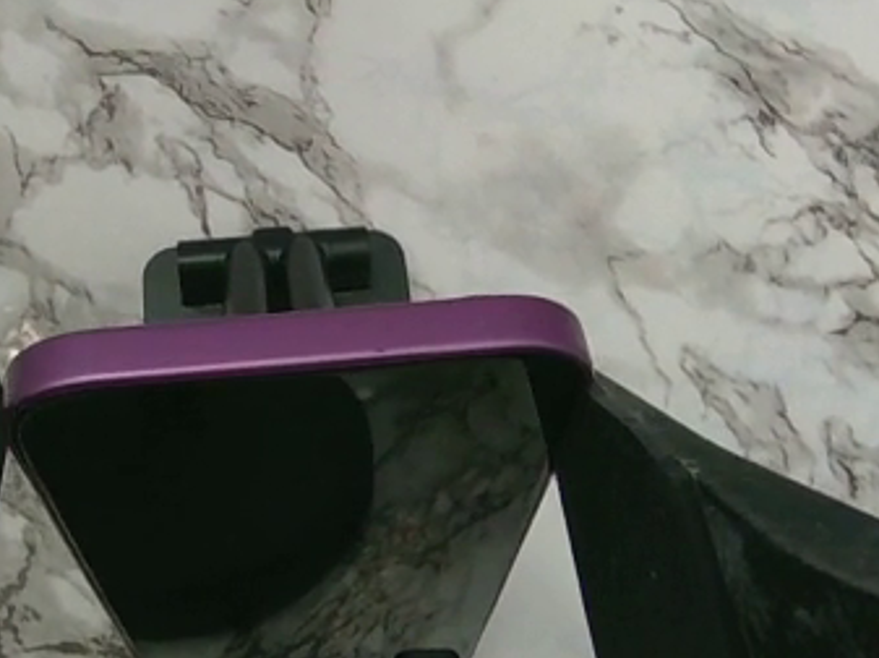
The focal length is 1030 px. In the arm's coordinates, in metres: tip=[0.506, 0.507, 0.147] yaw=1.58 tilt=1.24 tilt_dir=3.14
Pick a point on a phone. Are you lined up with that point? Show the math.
Phone: pixel (288, 489)
Where the gripper would land, going straight down: (275, 391)
Gap right in the image ≈ 0.002 m
Gap up in the image ≈ -0.015 m
Image right, in the arm's axes = (cos(yaw), sin(yaw)) = (cos(1.58), sin(1.58)) = (-0.009, 1.000)
Image up, in the arm's axes = (-sin(yaw), cos(yaw)) = (-1.000, -0.009)
Move = gap right × image right + gap up × image up = 0.002 × (-0.009, 1.000) + (-0.015) × (-1.000, -0.009) = (0.015, 0.002) m
Goal = tip + move = (0.506, 0.507) + (0.015, 0.002) = (0.521, 0.509) m
Distance to move = √(0.015² + 0.002²) = 0.015 m
Lined up (within 0.02 m)? 0.015 < 0.02, so yes
